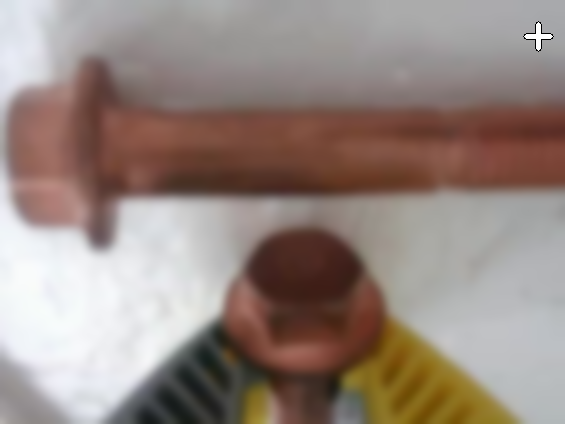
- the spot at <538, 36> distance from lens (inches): 5.5
